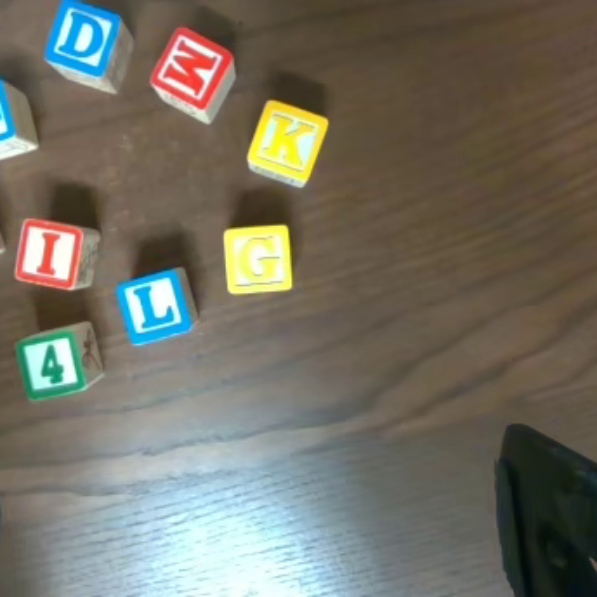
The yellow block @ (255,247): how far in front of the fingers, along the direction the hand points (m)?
0.175 m
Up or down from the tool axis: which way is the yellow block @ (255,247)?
down
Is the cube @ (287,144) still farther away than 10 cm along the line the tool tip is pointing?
yes
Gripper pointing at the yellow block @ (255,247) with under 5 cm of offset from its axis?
yes
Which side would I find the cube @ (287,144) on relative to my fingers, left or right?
right
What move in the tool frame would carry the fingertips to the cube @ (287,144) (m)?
right: 0.026 m, up: 0.021 m and forward: 0.191 m
